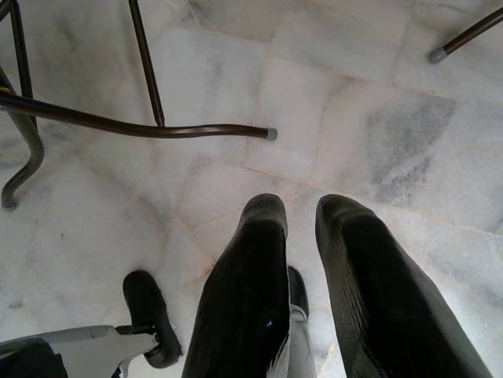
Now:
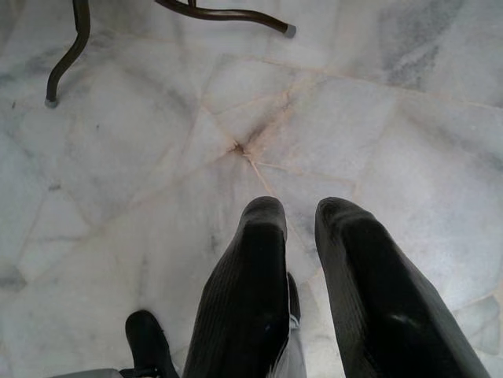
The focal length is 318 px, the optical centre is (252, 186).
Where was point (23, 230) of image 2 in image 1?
out of view
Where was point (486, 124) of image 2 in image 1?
[480, 251]
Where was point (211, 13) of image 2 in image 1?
[183, 131]
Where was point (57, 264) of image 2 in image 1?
out of view
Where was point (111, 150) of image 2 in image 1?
[79, 264]
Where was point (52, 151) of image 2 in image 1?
[12, 260]
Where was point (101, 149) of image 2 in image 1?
[67, 261]
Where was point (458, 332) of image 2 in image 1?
on the gripper
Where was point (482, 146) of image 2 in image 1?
[475, 277]
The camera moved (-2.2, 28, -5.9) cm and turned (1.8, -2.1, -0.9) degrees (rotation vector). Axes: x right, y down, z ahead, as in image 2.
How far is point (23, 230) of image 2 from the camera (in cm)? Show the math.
In image 1: out of view, so can't triangulate
Estimated depth ≈ 77.0 cm
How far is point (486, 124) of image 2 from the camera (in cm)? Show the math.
In image 1: (480, 251)
Lens distortion: small
Without the rotation = (480, 251) rotated by (-1.8, 2.1, 0.9) degrees = (499, 267)
Disparity in y = 267 − 124 = 143 px
Pixels from centre = 267 − 186 = 81 px
Depth = (focal length × move down − pixels from centre × move ahead) ÷ disparity = (318 × 28 − 81 × (-5.9)) ÷ 143 = (8904 − (-477.9)) ÷ 143 = 9381.9 ÷ 143 = 65.6 cm
